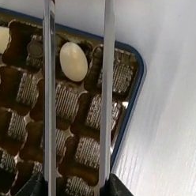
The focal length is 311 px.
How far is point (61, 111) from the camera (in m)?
0.335
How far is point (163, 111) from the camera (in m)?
0.317
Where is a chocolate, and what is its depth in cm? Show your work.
Pixel: (73, 61)
Opposite edges: (60, 65), (86, 58)
Size in the image = sqrt((86 - 60)**2 + (65 - 58)**2) = 27 px
Real size ~ 2.7 cm
Distance from the camera = focal length * real size / size in the image = 311 * 2.7 / 27 = 31.1 cm
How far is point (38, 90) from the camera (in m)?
0.304
